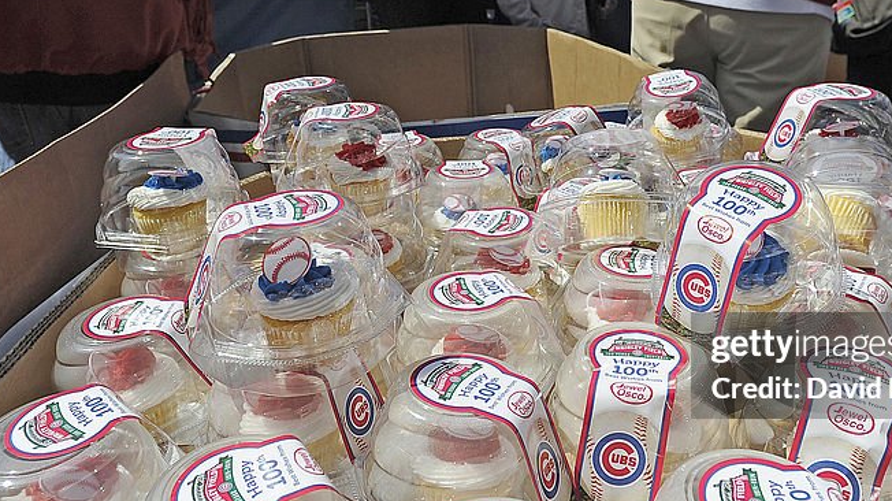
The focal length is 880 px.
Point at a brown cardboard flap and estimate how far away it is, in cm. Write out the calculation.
Pixel: (400, 71)
Edges: (215, 75), (614, 54)
Apparent size = sqrt((614 - 215)^2 + (75 - 54)^2) = 400 px
True size: about 39.5 cm
Distance from the camera = focal length * true size / apparent size = 880 * 39.5 / 400 = 86.9 cm
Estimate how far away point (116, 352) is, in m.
0.432
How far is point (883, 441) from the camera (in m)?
0.368
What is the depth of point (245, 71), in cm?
80.5
